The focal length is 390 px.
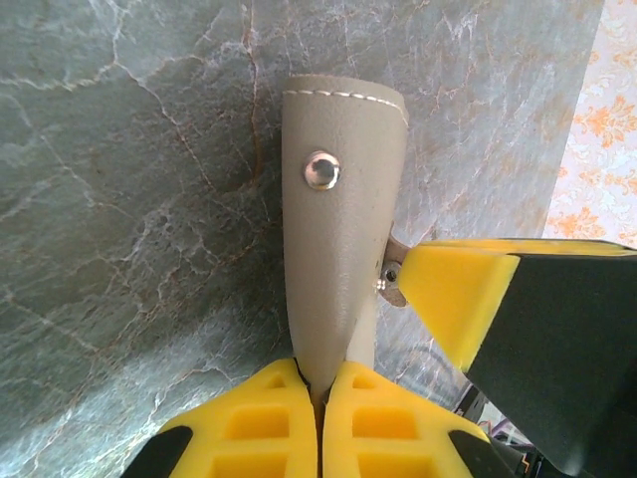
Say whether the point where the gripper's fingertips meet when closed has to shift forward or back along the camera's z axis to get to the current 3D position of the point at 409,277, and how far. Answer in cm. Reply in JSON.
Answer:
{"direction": "forward", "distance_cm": 3.0}

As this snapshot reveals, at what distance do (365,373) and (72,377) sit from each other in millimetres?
62

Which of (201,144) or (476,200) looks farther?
(476,200)

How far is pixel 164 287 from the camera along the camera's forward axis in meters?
0.094

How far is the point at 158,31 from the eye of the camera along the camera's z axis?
0.250 ft

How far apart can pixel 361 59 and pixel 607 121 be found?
1.606 feet

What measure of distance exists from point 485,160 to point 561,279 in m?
0.173

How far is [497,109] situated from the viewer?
239 mm

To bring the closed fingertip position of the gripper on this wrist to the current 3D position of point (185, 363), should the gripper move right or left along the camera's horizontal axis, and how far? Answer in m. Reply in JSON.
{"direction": "left", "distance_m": 0.036}

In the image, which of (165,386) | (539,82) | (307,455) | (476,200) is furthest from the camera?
(539,82)

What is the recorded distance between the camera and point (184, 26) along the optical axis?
0.262 ft

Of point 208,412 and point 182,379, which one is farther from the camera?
point 182,379

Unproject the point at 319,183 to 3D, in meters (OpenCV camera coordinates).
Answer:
(0.001, -0.010, 0.071)

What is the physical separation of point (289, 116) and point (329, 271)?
30mm

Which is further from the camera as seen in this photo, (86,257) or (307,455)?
(86,257)

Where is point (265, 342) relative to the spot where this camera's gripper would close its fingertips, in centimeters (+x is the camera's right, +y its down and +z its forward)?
(-1.7, -0.1, 3.5)

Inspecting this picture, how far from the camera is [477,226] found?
0.275m

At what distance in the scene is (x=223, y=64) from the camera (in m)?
0.089

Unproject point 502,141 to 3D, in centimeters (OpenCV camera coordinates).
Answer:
(12.8, -6.7, 26.5)

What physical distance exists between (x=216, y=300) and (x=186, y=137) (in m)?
0.044

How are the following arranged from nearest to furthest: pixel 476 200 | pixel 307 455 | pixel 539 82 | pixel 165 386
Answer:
pixel 307 455
pixel 165 386
pixel 476 200
pixel 539 82

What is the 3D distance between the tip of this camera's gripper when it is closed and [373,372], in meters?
0.016

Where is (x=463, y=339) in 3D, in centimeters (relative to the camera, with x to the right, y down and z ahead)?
(4.0, 2.7, 10.4)

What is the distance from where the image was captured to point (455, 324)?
0.352 feet

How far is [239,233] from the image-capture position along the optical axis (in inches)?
4.22

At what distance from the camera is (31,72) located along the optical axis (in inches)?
2.48
